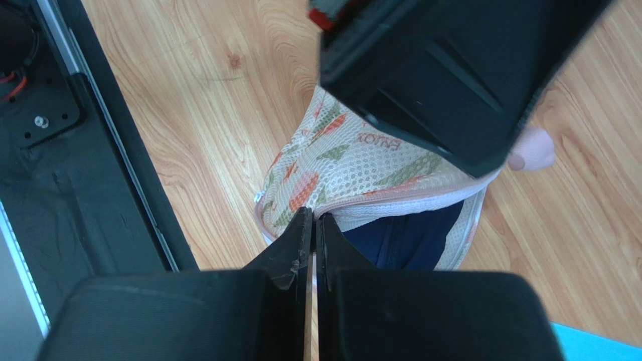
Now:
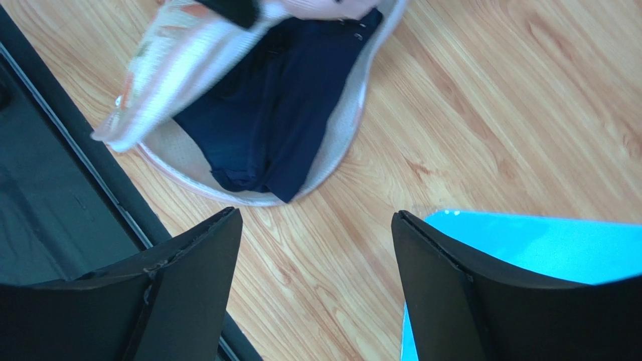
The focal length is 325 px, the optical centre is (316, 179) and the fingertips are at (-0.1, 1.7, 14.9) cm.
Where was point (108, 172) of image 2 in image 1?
[153, 196]
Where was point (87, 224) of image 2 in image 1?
[125, 240]
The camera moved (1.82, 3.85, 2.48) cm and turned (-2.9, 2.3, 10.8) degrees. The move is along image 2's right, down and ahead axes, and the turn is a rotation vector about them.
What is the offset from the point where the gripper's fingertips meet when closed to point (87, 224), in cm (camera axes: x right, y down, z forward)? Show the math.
Match in image 1: (125, 240)
Lens distortion: small
Corrected for the turn = (125, 240) rotated by (2.9, -2.3, -10.8) degrees = (123, 261)
Disparity in y = 261 - 224 = 37 px
Pixels from centre = 261 - 179 = 82 px
Depth = (focal length · move down - pixels from centre · move ahead) / disparity = (325 · 3.85 - 82 · 2.48) / 37 = (1251.25 - 203.36) / 37 = 1047.89 / 37 = 28.3 cm
Right of the camera ≈ -20.3 cm
Down from the camera ≈ 4.0 cm
From the fingertips = (right, down, depth) - fingertips = (-20.3, 4.0, 28.3) - (-0.1, 1.7, 14.9) = (-20.2, 2.3, 13.4) cm
Would the fingertips close on that exact spot? no
